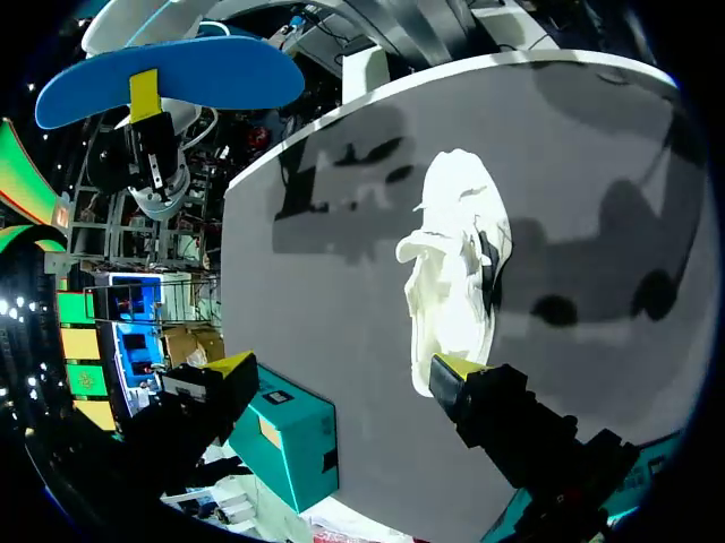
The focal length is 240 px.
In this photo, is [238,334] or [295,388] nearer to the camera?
[295,388]

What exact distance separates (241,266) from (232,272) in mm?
81

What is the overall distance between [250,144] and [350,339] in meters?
2.452

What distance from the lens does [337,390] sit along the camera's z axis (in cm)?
43.9

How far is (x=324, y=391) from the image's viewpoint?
461 mm

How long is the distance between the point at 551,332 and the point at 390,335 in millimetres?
243

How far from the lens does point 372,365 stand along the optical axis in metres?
0.388

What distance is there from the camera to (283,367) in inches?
21.94

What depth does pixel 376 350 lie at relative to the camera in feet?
1.256

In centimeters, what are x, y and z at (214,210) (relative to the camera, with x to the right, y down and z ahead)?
(-144.8, -61.2, 216.4)

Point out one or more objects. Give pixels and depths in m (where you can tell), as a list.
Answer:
- teal box (289,434): 0.345 m
- white shoe (453,266)
- blue insole (216,70)
- grey bench (330,273): 0.455 m

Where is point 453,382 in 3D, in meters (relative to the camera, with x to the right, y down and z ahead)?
(0.040, 0.045, 0.081)

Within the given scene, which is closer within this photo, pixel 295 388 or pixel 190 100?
pixel 190 100

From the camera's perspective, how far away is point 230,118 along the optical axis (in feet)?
7.018

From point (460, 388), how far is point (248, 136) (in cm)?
282.1

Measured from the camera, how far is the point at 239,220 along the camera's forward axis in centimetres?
74.6

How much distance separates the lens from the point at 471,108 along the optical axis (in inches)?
10.84

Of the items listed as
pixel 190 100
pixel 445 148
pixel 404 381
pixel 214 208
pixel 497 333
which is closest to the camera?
pixel 190 100
